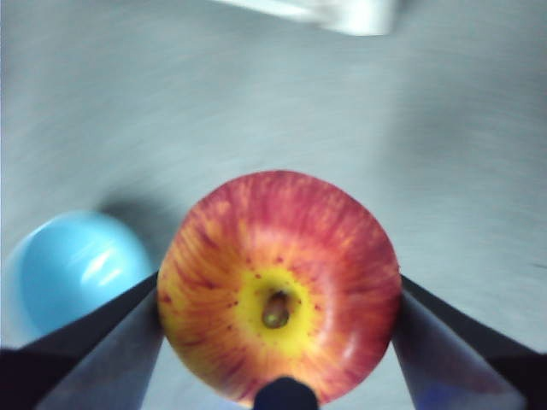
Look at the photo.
Q1. So is the spot at (526, 331) further from the camera than 60 cm, would you say?
(A) Yes
(B) No
A1. (B) No

Q2. Is the apple located at (278, 286) less than 7 cm from the camera?
(A) Yes
(B) No
A2. (B) No

Q3. Need to know the nearer one: the spot at (376, 227) or the spot at (446, 108).
(A) the spot at (376, 227)
(B) the spot at (446, 108)
A3. (A) the spot at (376, 227)

Q4. Along the viewing direction, how far away is the spot at (467, 338)?
(A) 8.7 cm
(B) 13.7 cm
A4. (A) 8.7 cm

Q5. Work out how far the spot at (291, 254) is from the camera's viewpoint.
(A) 6.4 cm
(B) 9.5 cm
A5. (B) 9.5 cm

Q6. Could you estimate how far the spot at (286, 264) is from the camera?
(A) 5.7 cm
(B) 9.5 cm
(C) 3.4 cm
(D) 16.0 cm
A6. (B) 9.5 cm

Q7. Checking: how far is the spot at (211, 356) from my camera right now?
(A) 33.3 cm
(B) 5.4 cm
(C) 18.1 cm
(D) 9.8 cm
A7. (D) 9.8 cm

